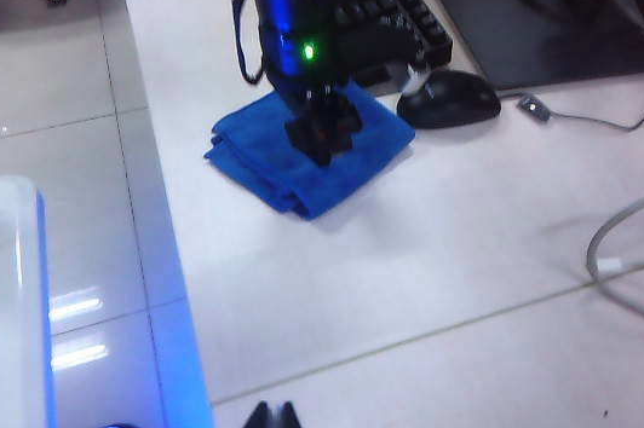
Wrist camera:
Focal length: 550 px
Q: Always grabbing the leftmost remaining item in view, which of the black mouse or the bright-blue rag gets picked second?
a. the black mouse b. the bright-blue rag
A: a
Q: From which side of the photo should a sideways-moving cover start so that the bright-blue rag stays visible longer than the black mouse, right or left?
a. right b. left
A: a
